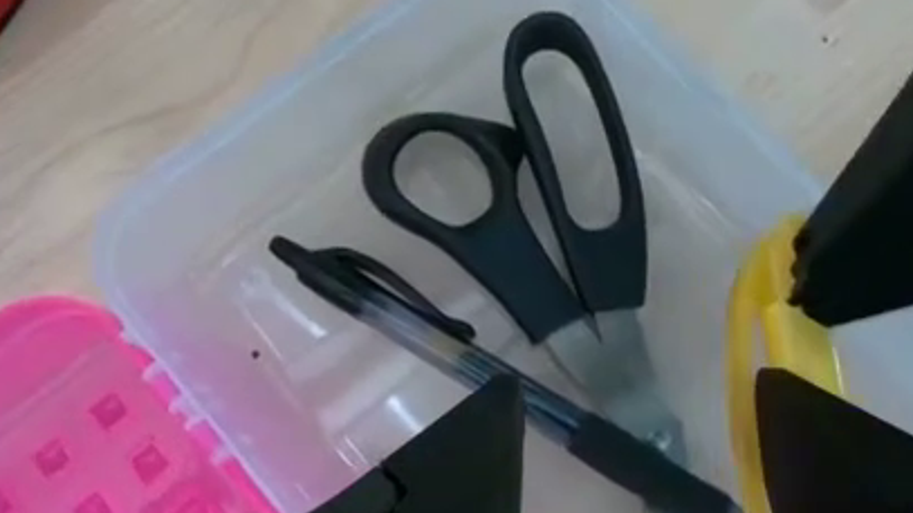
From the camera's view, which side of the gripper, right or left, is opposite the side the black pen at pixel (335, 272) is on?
right

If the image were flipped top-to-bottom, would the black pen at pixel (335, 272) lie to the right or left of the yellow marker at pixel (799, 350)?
left

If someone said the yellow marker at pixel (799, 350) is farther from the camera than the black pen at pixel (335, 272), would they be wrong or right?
wrong

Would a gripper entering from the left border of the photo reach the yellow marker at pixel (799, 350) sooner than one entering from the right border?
no

